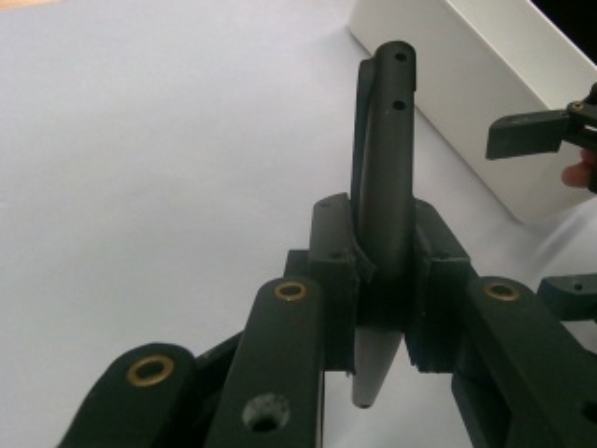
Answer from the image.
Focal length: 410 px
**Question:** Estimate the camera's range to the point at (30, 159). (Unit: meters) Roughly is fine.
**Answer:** 0.26

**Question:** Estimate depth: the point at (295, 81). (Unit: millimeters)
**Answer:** 351

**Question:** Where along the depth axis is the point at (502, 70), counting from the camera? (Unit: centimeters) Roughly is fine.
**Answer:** 29

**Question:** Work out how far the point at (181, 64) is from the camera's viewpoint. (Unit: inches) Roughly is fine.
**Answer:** 13

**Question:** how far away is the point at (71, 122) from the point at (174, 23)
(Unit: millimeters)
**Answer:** 126

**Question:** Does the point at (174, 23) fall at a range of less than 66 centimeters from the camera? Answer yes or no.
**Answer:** Yes

